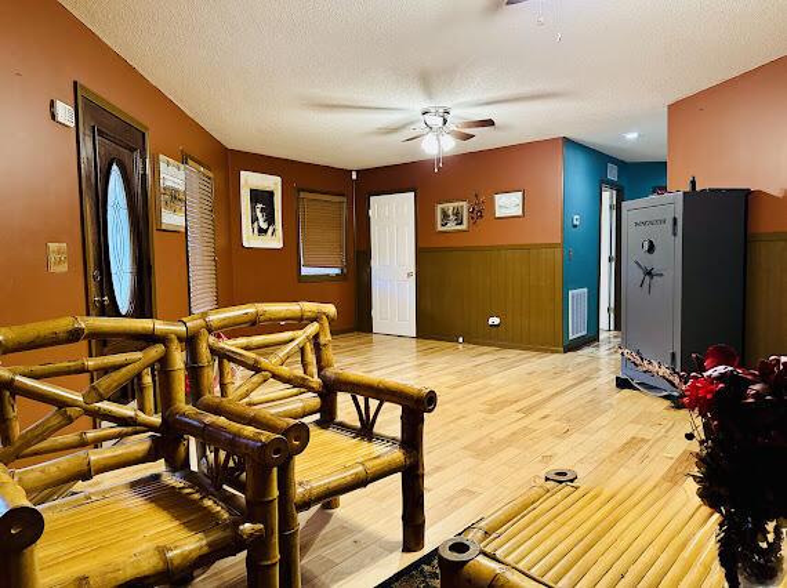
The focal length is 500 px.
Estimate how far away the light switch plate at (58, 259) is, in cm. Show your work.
Edges: (57, 242), (57, 273)
Actual size: about 16.0 cm
Size in pixels = 273 - 242 = 31 px
Distance = focal length * actual size / size in pixels = 500 * 16.0 / 31 = 258.1 cm
